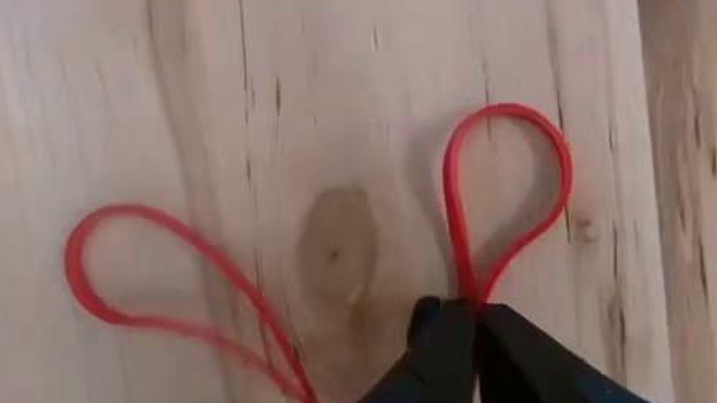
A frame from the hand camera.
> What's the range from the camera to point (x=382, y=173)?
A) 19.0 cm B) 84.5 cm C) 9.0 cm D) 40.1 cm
C
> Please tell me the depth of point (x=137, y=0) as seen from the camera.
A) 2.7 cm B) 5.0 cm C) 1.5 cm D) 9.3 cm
D
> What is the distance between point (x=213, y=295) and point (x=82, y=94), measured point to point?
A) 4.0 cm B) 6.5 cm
A
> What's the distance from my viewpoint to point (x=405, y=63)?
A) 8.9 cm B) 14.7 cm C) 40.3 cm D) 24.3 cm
A
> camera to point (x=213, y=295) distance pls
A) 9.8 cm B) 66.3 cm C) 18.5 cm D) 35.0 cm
A
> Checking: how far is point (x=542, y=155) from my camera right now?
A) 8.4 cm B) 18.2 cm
A
